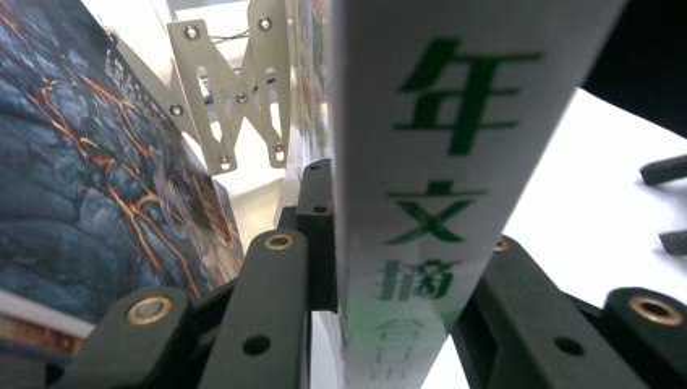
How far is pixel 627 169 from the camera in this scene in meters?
0.387

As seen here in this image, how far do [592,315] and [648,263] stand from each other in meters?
0.322

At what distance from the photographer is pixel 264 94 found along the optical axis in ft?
0.904

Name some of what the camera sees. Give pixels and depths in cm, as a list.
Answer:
- dark cracked-pattern cover [89, 162]: 12.9 cm

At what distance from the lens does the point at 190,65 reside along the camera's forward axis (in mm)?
235

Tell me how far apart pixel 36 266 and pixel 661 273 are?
407 mm

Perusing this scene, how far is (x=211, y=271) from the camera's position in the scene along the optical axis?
0.196 meters

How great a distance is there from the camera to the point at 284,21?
23.7 cm

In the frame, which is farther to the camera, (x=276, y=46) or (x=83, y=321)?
(x=276, y=46)

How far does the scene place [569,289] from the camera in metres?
0.278

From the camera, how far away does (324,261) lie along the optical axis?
3.38 inches

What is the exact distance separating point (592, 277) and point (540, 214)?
0.069 metres

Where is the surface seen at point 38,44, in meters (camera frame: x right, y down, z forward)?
(-0.120, -0.059, 0.137)

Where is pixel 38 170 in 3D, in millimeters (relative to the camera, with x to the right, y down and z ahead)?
(-90, -7, 103)

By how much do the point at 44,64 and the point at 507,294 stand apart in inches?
6.90

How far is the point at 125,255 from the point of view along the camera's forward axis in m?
0.125

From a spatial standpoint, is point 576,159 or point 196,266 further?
point 576,159

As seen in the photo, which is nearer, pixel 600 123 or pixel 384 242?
pixel 384 242
